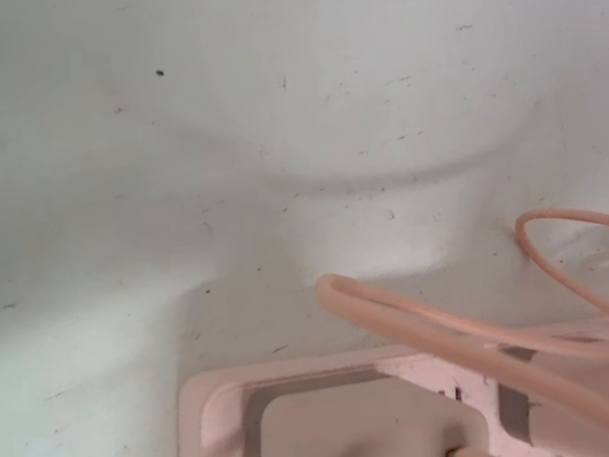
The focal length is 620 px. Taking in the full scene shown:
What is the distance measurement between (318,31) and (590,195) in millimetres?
140

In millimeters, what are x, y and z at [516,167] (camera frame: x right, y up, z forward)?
(86, 23, 242)

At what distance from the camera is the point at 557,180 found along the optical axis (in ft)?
0.829

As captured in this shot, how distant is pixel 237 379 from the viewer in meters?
0.158

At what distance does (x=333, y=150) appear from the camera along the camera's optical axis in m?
0.206

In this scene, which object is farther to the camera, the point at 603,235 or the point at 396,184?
the point at 603,235

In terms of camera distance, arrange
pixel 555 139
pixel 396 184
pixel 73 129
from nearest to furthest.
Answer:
pixel 73 129 < pixel 396 184 < pixel 555 139

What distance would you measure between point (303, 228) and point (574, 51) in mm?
155

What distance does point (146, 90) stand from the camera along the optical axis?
0.180 meters

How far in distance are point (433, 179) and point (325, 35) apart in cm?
6.1

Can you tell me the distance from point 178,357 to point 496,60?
161mm

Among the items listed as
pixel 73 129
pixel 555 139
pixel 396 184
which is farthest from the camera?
pixel 555 139

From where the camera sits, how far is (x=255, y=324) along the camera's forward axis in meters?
0.189

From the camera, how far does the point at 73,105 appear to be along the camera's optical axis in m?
0.172

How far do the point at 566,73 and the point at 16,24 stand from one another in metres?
0.210

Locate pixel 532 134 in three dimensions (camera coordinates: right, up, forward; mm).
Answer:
(95, 36, 248)

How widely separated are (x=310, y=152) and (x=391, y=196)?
0.109 ft

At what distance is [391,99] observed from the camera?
0.715ft

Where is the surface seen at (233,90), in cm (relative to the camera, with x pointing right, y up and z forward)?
(-2.1, 4.0, 19.2)

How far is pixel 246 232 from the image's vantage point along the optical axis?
19.0cm

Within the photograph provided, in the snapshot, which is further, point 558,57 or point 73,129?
point 558,57

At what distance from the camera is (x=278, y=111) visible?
19.8cm
